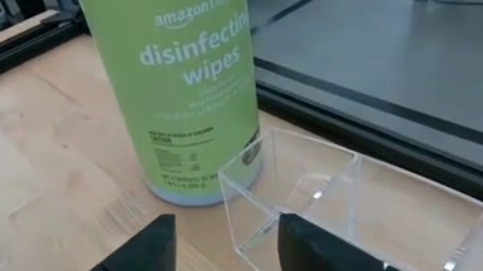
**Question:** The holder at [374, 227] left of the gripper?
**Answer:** no

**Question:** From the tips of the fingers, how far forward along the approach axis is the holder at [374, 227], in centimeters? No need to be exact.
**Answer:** Approximately 16 centimeters.

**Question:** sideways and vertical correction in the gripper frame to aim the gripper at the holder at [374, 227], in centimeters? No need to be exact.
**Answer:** 12 centimeters right, 9 centimeters down.

